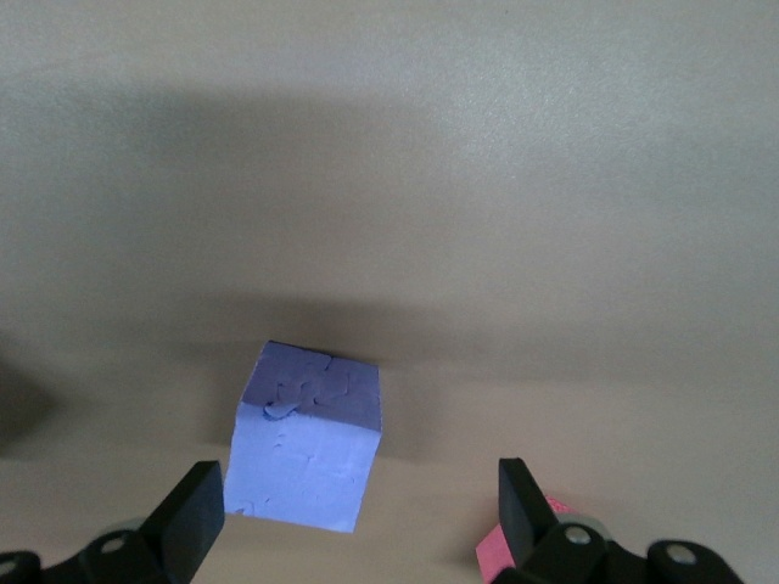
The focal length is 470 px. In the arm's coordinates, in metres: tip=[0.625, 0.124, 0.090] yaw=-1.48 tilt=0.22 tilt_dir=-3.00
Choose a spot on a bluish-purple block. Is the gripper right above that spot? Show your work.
Bluish-purple block: pixel (307, 434)
Where the gripper would land: (367, 348)
Offset right in the picture ≈ -0.025 m
Offset up in the picture ≈ -0.013 m
Picture right, in the arm's axes = (cos(yaw), sin(yaw)) = (cos(-1.48), sin(-1.48)) = (0.091, -0.996)
Picture up, in the arm's axes = (-sin(yaw), cos(yaw)) = (0.996, 0.091)
Move = offset right * picture right + offset up * picture up = -0.025 * (0.091, -0.996) + (-0.013) * (0.996, 0.091) = (-0.015, 0.024) m
Goal = tip + move = (0.625, 0.124) + (-0.015, 0.024) = (0.610, 0.148) m
Distance to move = sqrt((-0.015)^2 + 0.024^2) = 0.028 m
Lined up (within 0.02 m)? 0.028 >= 0.02, so no
